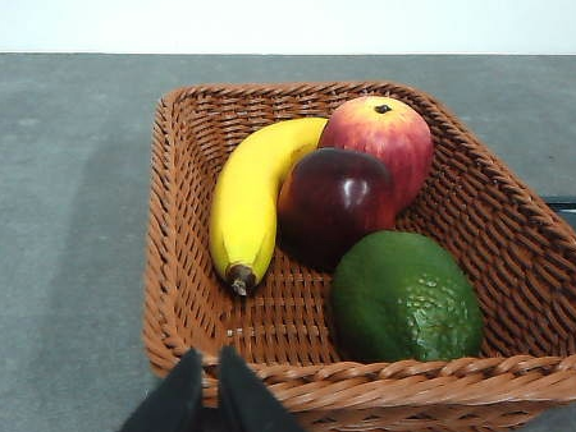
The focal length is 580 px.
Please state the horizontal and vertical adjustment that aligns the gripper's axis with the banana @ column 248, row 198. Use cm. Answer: Right: 2.0 cm / down: 2.7 cm.
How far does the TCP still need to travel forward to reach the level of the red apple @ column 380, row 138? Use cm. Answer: ~22.7 cm.
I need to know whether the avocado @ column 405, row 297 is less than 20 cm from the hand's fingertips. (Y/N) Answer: Y.
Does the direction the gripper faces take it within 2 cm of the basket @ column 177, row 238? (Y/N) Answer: N.
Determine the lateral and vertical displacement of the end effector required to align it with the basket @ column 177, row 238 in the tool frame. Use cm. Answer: Left: 1.6 cm / down: 2.6 cm.
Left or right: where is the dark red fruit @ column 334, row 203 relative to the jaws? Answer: Right.
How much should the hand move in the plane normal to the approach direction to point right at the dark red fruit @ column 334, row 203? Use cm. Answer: Right: 6.3 cm / down: 2.4 cm.
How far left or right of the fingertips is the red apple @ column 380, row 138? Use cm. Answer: Right: 9.7 cm.
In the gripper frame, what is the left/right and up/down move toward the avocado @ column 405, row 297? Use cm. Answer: Right: 7.7 cm / down: 3.8 cm.
